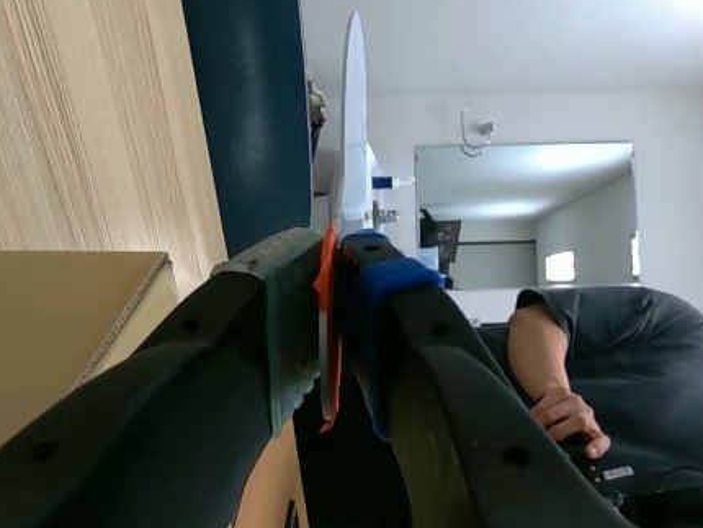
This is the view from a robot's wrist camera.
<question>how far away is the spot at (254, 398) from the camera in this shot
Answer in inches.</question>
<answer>3.9 inches.</answer>
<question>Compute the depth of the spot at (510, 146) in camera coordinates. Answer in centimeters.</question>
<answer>283.3 centimeters.</answer>
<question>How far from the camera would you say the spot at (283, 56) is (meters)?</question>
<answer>0.610 meters.</answer>
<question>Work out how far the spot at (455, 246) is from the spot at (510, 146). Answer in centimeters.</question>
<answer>68.3 centimeters.</answer>
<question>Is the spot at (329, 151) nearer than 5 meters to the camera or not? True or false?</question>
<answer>True.</answer>
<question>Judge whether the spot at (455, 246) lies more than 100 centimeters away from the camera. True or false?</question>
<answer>True.</answer>
